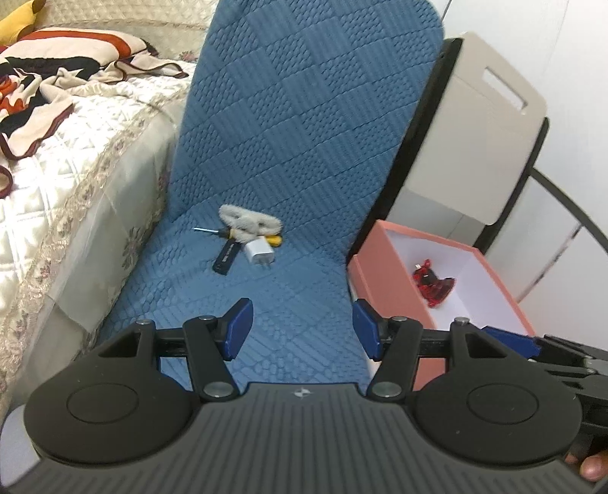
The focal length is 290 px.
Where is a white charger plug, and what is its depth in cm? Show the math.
Pixel: (259, 251)
Edge pixels: (253, 240), (265, 265)
Size in the image = √((265 - 253)² + (265 - 240)²) = 28 px
Physical size ≈ 4.7 cm
Distance from the camera = focal length × physical size / size in the image = 290 × 4.7 / 28 = 48.7 cm
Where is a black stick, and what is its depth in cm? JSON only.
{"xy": [227, 258], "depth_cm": 46.1}
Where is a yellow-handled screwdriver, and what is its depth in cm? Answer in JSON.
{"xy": [227, 232], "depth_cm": 50.2}
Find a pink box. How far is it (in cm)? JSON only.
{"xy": [383, 282], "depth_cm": 45.1}
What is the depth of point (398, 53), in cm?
35.9
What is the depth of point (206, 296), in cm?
39.5
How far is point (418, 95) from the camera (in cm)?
39.1
